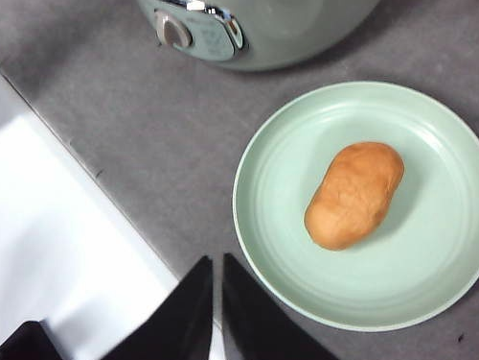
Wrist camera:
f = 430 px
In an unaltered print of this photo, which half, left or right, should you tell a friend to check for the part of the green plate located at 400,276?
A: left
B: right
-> B
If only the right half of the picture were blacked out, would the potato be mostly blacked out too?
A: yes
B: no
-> A
